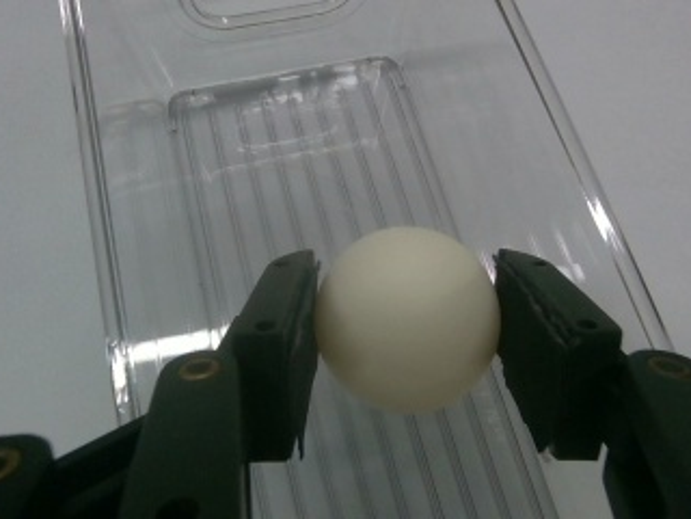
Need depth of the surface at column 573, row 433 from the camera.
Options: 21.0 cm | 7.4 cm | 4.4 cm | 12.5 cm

7.4 cm

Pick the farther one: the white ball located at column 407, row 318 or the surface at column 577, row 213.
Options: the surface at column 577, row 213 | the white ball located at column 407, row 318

the surface at column 577, row 213

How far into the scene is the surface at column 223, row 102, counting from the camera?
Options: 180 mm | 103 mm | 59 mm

180 mm

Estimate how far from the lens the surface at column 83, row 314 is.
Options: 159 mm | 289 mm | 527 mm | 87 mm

159 mm

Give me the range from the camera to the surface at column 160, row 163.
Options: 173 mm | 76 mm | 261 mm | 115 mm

173 mm

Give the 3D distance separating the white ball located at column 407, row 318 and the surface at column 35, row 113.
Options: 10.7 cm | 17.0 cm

17.0 cm

